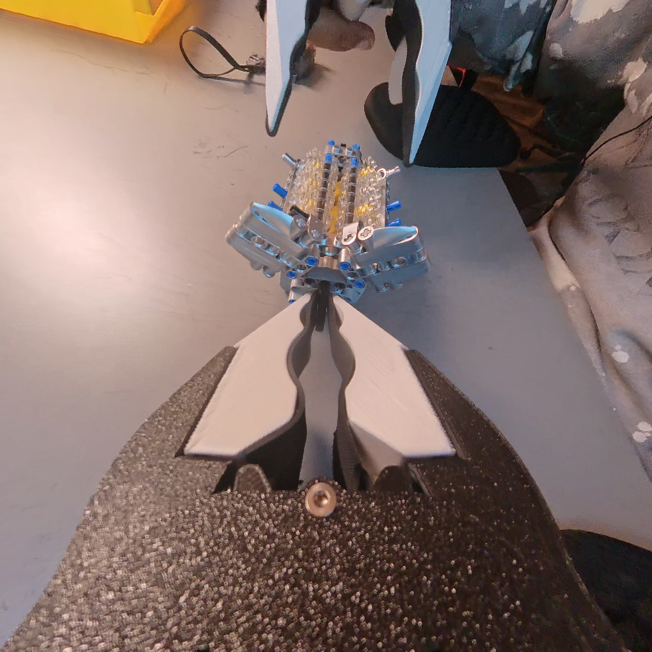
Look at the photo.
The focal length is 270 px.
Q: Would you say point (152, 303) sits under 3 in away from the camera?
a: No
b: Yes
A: a
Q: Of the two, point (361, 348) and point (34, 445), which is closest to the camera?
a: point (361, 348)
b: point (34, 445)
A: a
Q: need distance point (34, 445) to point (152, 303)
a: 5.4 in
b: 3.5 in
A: b
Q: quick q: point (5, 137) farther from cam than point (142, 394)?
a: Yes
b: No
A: a
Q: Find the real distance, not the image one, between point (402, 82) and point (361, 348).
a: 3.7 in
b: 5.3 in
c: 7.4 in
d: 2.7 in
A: c
